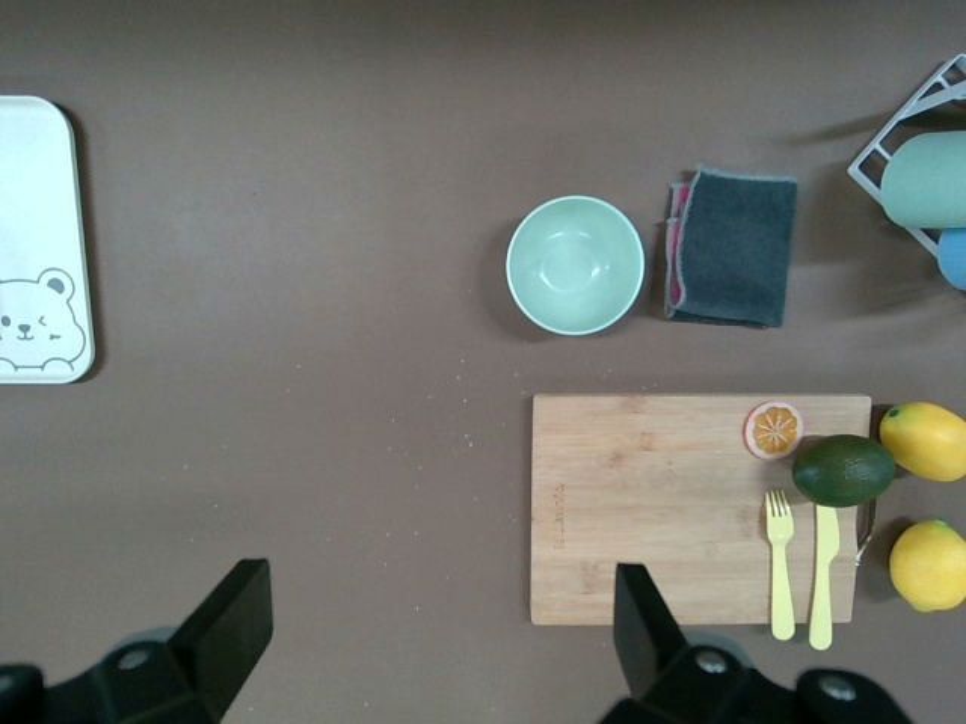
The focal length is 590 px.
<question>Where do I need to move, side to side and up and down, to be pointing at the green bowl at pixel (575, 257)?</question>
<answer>0.098m right, 0.115m up</answer>
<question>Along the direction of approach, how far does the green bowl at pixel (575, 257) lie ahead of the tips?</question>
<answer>0.399m</answer>
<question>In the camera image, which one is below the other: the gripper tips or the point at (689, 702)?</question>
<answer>the point at (689, 702)</answer>
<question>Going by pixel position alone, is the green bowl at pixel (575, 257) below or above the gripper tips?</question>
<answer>above</answer>
